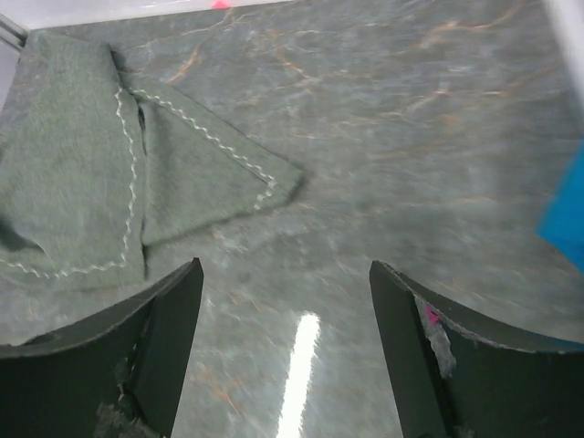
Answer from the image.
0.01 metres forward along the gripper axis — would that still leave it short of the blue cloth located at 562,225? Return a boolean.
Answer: True
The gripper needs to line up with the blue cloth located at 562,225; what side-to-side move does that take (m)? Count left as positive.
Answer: -0.134
